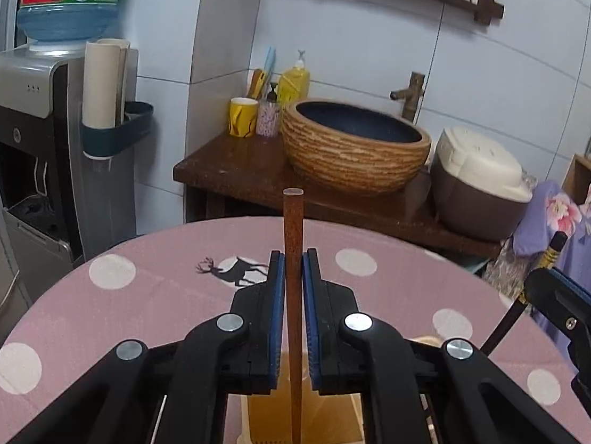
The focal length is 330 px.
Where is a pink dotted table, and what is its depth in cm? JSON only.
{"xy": [134, 298], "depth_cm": 36.4}
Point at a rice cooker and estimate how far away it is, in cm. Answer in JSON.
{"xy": [480, 186], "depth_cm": 57.5}
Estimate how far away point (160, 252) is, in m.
0.455
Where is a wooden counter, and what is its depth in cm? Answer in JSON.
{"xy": [240, 170], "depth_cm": 76.1}
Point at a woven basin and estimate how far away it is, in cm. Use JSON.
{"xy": [355, 146], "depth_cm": 65.6}
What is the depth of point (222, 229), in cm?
54.0
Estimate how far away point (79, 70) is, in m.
0.514
